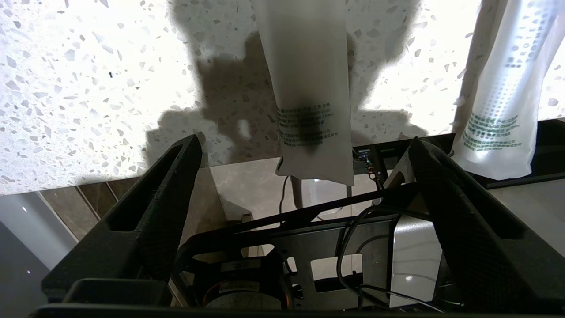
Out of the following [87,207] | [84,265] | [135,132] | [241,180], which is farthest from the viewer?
[241,180]

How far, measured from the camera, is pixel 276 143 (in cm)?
13.9

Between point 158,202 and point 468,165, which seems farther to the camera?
point 468,165

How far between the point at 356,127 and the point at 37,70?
0.137 metres

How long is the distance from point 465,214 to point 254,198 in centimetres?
133.4

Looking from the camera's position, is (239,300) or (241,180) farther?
(241,180)

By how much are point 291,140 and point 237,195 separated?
4.229 feet

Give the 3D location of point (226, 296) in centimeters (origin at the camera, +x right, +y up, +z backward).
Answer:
(-5.4, -12.7, -27.0)

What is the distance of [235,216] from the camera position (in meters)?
1.450

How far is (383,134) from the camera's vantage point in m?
0.138

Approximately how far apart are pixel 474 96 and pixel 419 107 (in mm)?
23

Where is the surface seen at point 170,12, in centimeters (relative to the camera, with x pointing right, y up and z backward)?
(-4.2, 5.6, -10.5)

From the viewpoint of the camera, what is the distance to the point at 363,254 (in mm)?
297

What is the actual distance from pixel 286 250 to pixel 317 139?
203 millimetres

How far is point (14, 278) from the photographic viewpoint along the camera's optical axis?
48.0 cm

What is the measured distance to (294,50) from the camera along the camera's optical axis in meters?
0.105

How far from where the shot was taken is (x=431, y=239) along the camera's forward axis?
0.923 feet

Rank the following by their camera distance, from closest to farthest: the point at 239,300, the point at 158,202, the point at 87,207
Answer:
1. the point at 158,202
2. the point at 239,300
3. the point at 87,207

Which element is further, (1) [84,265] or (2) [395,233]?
(2) [395,233]

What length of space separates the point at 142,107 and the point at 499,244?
135 millimetres

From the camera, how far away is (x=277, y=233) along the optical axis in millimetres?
282

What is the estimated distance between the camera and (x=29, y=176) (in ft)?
0.468

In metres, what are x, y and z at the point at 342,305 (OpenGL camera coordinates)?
(0.070, -0.170, -0.342)
